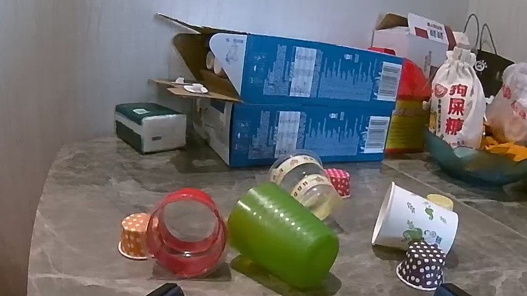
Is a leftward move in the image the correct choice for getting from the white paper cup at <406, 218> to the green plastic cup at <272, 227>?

yes

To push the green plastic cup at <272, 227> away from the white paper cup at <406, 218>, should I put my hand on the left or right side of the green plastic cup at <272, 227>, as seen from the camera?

right

